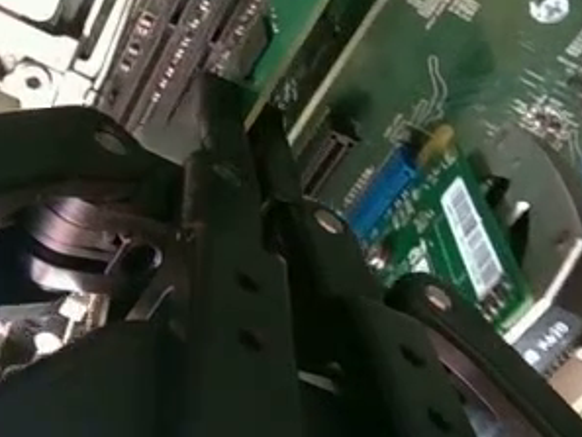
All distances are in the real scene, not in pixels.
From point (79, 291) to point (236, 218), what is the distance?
0.082 feet

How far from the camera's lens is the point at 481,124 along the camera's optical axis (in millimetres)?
196

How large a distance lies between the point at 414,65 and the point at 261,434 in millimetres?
131

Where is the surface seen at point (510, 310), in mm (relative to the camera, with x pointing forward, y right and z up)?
(141, 37, -16)

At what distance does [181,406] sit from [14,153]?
0.149 feet

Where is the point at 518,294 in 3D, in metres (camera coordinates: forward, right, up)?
(0.141, 0.038, -0.013)

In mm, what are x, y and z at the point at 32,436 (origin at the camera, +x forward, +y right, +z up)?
(70, -24, -20)

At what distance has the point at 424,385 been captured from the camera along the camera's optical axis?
95 mm

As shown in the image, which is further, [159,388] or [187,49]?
[187,49]

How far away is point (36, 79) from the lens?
0.597 ft

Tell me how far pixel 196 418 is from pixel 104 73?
0.424ft

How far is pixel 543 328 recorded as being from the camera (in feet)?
0.468

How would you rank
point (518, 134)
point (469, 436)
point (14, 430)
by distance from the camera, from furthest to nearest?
point (518, 134)
point (469, 436)
point (14, 430)

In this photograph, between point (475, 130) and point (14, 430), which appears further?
point (475, 130)

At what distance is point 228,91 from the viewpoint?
0.161 m

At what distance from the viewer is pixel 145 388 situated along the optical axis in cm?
8.2

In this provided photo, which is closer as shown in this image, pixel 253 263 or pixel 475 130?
pixel 253 263

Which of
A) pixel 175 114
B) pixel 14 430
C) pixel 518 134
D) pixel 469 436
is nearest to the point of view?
pixel 14 430

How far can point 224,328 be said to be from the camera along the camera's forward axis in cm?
8.7

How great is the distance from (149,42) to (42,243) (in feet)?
0.278

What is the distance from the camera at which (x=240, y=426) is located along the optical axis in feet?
0.244

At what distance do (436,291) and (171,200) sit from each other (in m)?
0.045

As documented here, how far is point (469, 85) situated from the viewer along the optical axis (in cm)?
19.2
